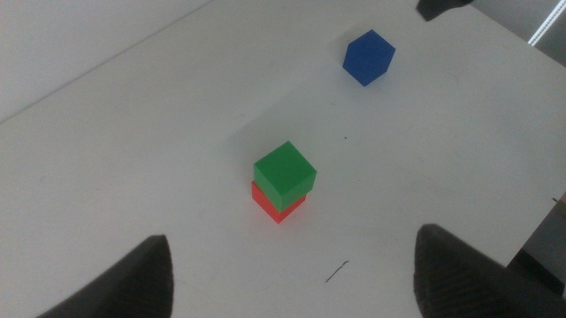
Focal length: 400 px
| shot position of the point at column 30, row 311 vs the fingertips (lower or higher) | lower |
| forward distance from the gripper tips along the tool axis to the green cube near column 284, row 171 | 0.286 m |
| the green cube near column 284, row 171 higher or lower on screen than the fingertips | higher |
